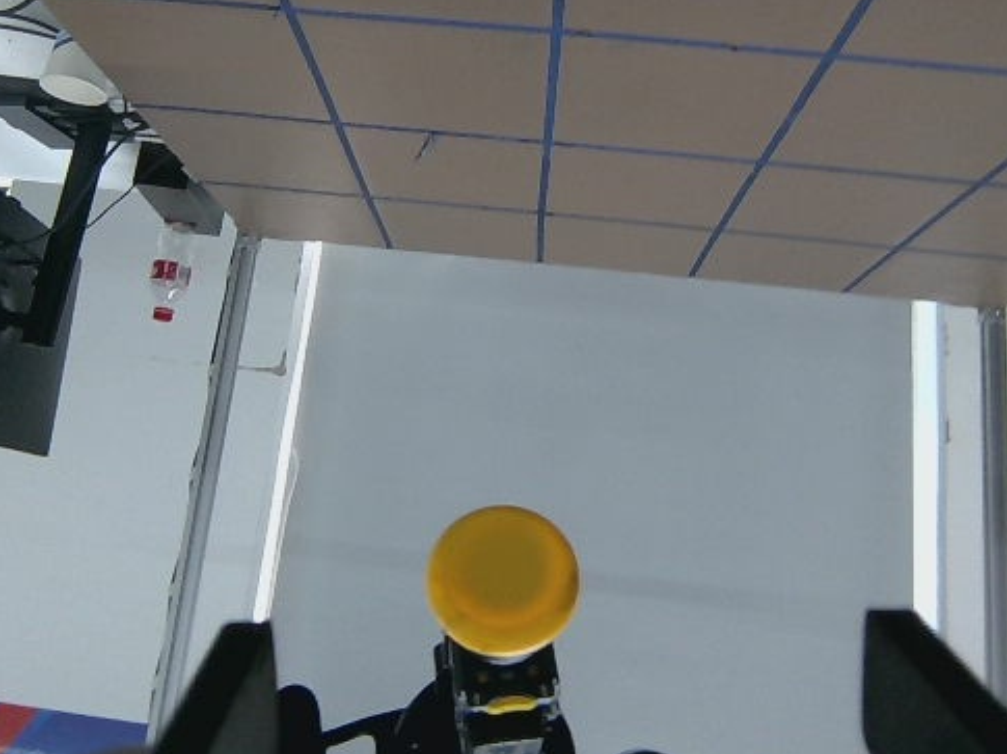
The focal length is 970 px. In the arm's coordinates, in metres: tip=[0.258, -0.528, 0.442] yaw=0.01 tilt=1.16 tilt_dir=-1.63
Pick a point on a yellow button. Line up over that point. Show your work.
Yellow button: pixel (503, 570)
Spot straight below the gripper: above the picture
Gap right in the picture ~ -0.012 m
Gap up in the picture ~ -0.154 m
Picture right, in the arm's axes = (cos(yaw), sin(yaw)) = (cos(0.01), sin(0.01)) = (1.000, 0.010)
Picture up, in the arm's axes = (-sin(yaw), cos(yaw)) = (-0.010, 1.000)
Move = gap right * picture right + gap up * picture up = -0.012 * (1.000, 0.010) + (-0.154) * (-0.010, 1.000) = (-0.010, -0.154) m
New position = tip + move = (0.258, -0.528) + (-0.010, -0.154) = (0.248, -0.682) m
Distance to move = sqrt((-0.010)**2 + (-0.154)**2) = 0.154 m
Lined up before moving (within 0.02 m)? 0.154 >= 0.02, so no
